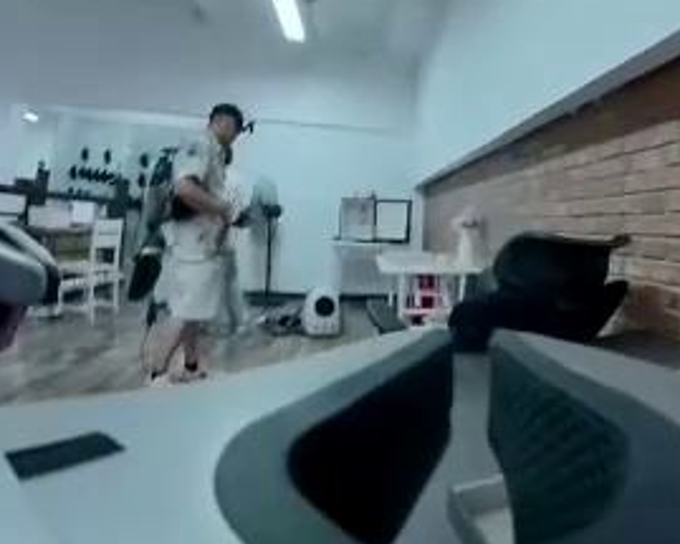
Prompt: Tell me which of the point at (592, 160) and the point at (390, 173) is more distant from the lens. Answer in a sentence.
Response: The point at (390, 173) is the more distant one.

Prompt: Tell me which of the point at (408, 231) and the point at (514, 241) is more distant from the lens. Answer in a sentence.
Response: The point at (408, 231) is the more distant one.

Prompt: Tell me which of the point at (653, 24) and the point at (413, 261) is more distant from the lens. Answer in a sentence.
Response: The point at (413, 261) is the more distant one.

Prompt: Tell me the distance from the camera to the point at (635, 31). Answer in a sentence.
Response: The point at (635, 31) sits about 21.4 inches away.

